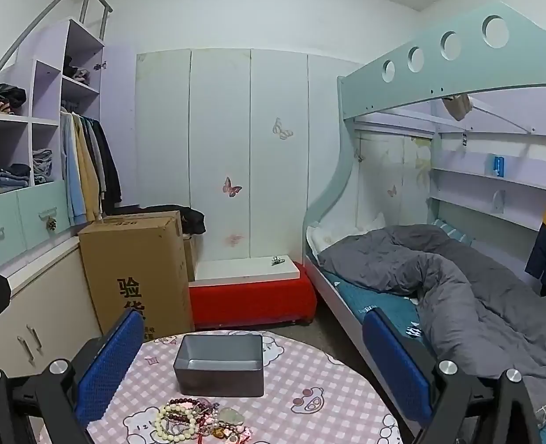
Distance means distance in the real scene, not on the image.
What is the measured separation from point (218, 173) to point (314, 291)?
970mm

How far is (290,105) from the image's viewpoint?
1.700m

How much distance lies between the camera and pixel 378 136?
184.7 cm

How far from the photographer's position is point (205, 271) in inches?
64.96

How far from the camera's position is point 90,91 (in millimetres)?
1248

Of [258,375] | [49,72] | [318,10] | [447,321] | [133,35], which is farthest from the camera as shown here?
[318,10]

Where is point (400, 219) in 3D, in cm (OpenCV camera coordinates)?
(102.7, -2.6, 202.6)

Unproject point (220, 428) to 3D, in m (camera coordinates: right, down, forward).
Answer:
(-0.072, 0.301, 0.309)

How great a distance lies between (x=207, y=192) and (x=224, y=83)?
0.733m

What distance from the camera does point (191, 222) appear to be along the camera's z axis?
4.910ft

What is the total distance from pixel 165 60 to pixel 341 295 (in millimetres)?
1786

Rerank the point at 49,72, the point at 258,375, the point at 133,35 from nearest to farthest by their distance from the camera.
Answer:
the point at 258,375, the point at 49,72, the point at 133,35

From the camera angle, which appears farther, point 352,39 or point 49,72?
point 352,39

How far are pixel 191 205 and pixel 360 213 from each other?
120.4 cm

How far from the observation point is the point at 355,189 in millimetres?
1905

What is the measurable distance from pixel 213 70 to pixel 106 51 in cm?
75.9

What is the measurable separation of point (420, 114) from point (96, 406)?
1855 millimetres

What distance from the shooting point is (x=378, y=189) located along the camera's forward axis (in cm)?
193.7

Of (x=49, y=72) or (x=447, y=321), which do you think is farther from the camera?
(x=49, y=72)

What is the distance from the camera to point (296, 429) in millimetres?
315

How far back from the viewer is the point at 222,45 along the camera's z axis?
152.8 centimetres

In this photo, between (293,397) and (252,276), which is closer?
(293,397)

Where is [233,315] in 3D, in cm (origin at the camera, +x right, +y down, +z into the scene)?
(-23.4, 56.1, 155.9)
